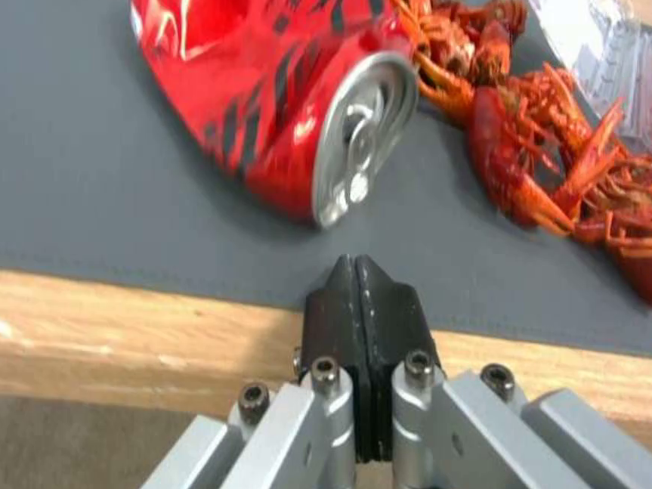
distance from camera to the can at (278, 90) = 13.2 centimeters
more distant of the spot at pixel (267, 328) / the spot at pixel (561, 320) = the spot at pixel (561, 320)
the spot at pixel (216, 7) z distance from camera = 15.3 centimeters
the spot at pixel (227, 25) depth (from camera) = 15.3 centimeters
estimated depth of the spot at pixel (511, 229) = 16.6 centimeters
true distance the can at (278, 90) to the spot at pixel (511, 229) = 11.2 centimeters
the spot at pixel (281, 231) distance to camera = 13.5 centimeters
